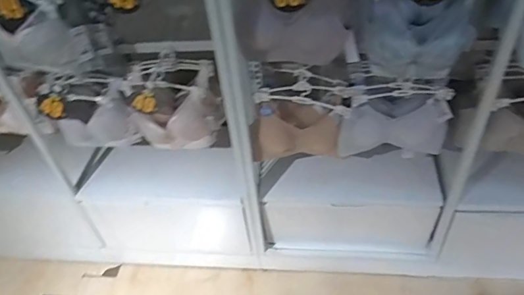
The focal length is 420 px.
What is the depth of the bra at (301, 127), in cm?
131.7
